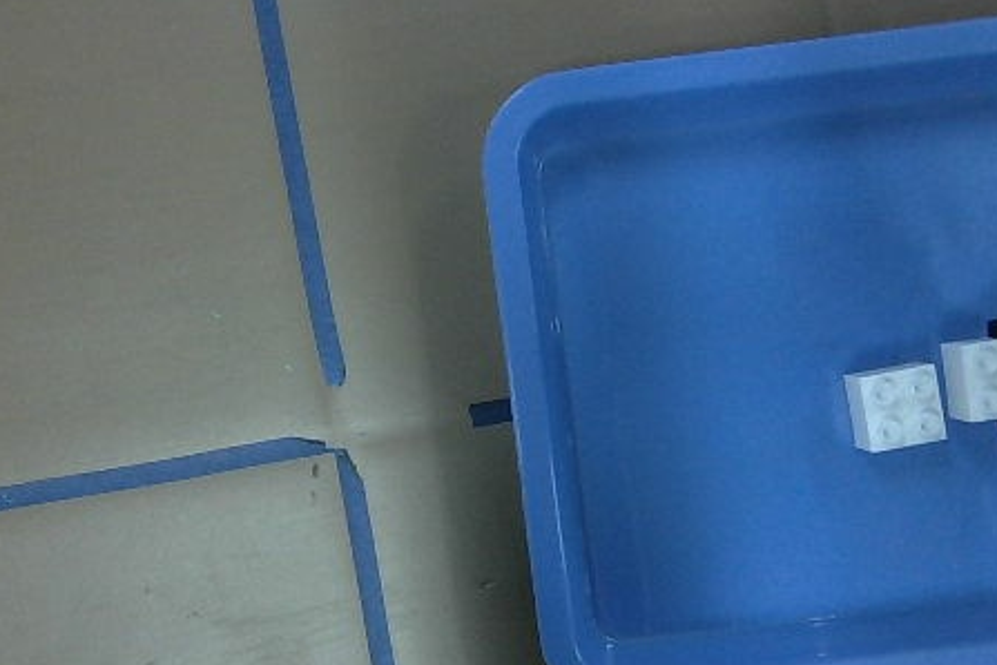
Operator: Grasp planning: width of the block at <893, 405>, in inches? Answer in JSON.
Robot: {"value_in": 1.4}
